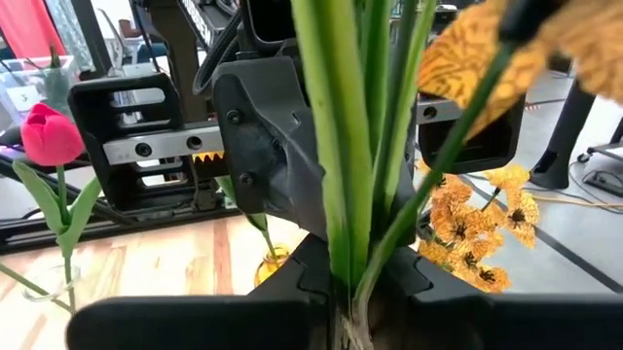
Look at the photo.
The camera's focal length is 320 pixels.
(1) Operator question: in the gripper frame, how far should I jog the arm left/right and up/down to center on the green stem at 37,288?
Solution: Left by 286 mm, down by 155 mm.
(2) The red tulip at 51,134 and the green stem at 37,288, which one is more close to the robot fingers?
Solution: The red tulip.
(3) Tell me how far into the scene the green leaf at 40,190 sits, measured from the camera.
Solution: 243 mm.
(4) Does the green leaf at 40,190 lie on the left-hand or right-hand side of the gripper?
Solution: Left.
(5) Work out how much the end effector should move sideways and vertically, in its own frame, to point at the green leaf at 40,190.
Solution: Left by 227 mm, down by 40 mm.
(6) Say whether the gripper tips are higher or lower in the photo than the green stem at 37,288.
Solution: Higher.
